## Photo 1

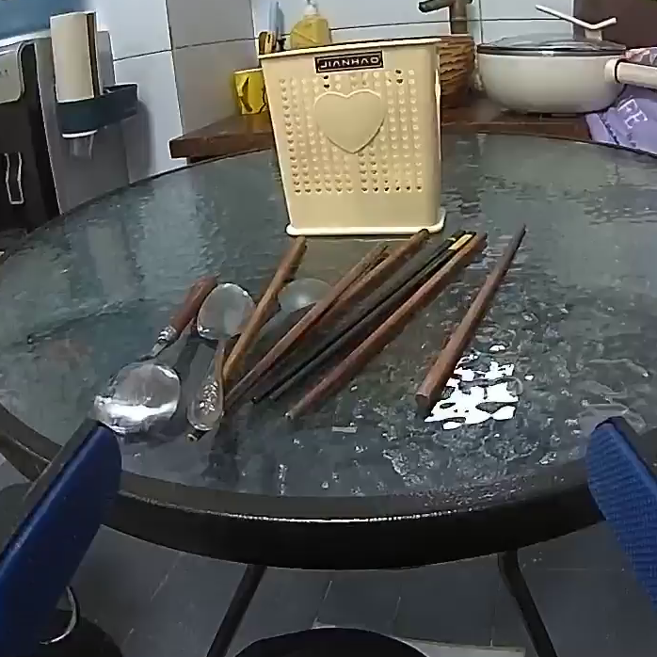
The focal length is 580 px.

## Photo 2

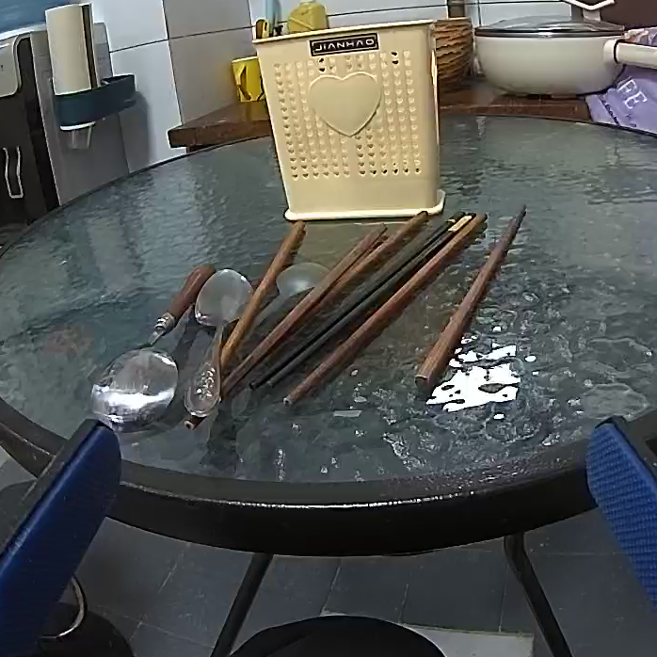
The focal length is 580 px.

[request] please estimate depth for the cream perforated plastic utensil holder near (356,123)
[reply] The depth is 449 mm.
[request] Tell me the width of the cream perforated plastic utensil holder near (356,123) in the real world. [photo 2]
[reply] I'd estimate 134 mm.
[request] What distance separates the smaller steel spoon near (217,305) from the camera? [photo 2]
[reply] About 343 mm.
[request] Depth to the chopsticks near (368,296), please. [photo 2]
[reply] Roughly 348 mm from the viewpoint.
